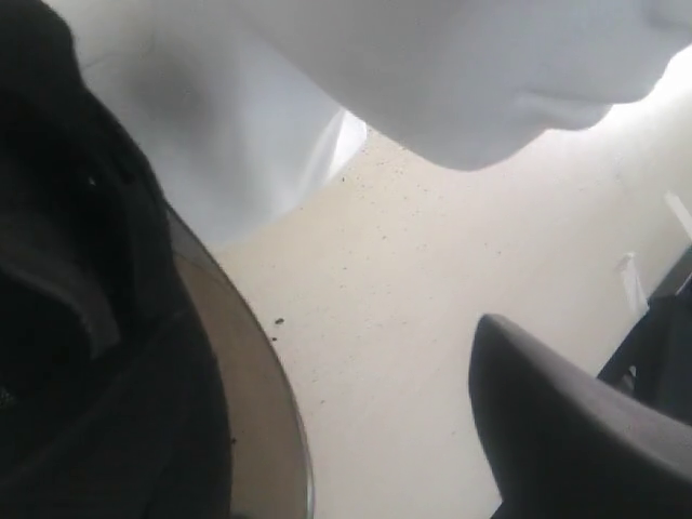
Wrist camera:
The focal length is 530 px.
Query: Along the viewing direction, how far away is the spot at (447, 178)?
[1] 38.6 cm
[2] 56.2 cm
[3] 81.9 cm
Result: 1
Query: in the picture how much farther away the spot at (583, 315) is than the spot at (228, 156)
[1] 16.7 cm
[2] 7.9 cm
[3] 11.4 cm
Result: 1
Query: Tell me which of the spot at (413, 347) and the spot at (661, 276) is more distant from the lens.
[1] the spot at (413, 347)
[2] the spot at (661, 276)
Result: 2
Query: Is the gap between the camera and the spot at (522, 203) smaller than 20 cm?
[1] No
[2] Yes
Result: 1
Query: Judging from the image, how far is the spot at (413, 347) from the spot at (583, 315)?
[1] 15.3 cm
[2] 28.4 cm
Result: 1
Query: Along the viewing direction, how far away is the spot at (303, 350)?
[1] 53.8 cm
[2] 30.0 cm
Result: 2
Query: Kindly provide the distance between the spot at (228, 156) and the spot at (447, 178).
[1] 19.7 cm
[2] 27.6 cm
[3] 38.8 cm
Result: 1
